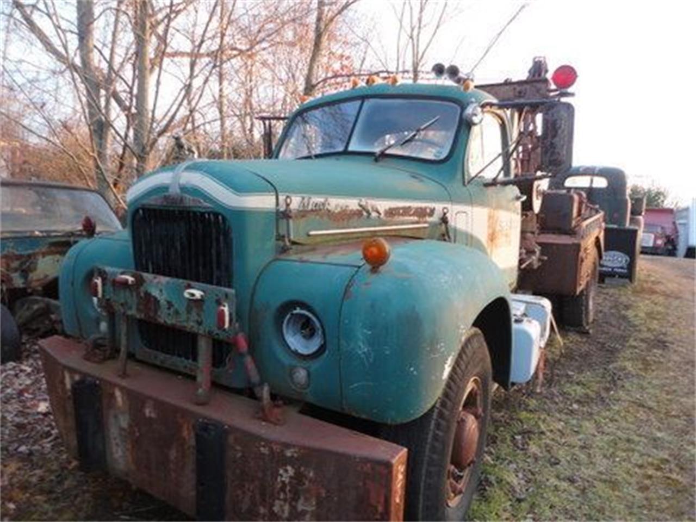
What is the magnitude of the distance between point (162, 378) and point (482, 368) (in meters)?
1.57

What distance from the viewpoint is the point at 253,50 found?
9.23 metres

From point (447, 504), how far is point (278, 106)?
10.1 metres

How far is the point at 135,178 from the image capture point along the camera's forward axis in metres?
8.87

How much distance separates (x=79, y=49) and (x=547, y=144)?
7166mm

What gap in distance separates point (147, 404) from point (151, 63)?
23.6 feet

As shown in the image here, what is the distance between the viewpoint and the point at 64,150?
28.6 feet

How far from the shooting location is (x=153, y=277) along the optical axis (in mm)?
2648

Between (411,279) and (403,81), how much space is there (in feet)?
7.98

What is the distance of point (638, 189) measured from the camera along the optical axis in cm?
3584

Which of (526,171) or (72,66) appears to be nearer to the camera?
(526,171)

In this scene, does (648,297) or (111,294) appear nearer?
(111,294)

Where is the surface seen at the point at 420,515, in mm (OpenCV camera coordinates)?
(308, 1087, 2482)

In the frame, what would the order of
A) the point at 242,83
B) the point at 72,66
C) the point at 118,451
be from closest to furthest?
the point at 118,451
the point at 72,66
the point at 242,83

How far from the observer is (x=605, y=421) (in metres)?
4.45

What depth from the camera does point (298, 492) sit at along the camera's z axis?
2217mm

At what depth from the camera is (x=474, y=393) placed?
299 cm

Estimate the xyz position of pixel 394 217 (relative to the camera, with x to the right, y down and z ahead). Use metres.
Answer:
(0.26, -0.25, 3.30)

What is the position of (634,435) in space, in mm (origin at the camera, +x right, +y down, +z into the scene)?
(2089, 1273, 4227)

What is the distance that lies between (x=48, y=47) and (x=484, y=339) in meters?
7.71

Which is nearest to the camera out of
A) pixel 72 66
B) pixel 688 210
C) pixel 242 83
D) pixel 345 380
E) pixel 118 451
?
pixel 345 380

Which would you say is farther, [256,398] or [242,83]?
[242,83]

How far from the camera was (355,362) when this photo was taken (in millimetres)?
2221
